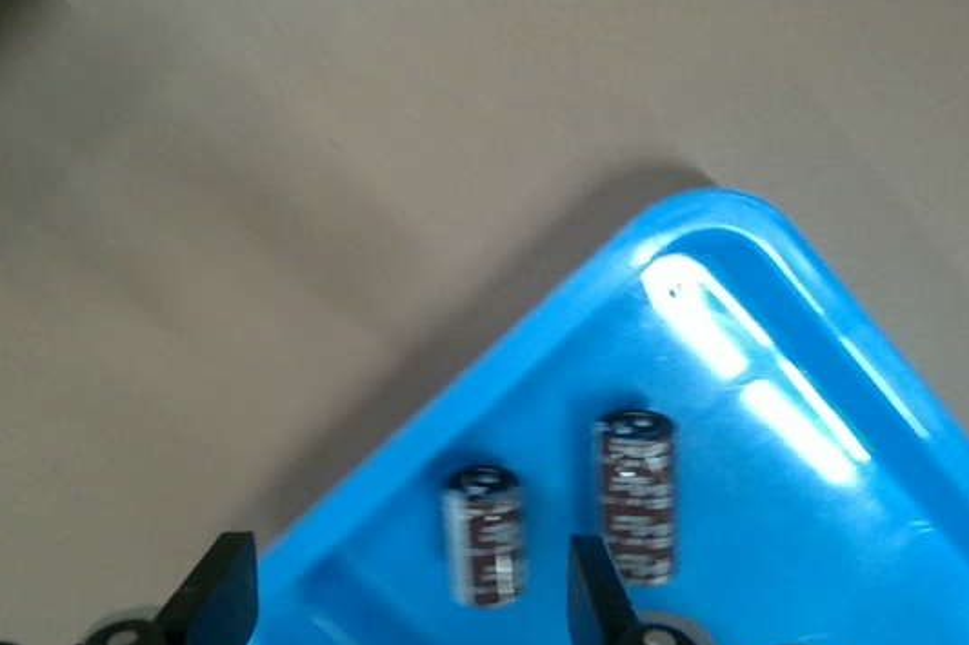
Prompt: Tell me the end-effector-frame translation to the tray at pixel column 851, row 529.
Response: Right by 6.8 in, down by 1.4 in and forward by 4.8 in

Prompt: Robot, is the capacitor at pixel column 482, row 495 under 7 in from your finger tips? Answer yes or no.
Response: Yes

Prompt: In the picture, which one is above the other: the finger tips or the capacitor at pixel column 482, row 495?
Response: The capacitor at pixel column 482, row 495

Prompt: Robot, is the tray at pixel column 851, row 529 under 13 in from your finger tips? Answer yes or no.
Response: Yes

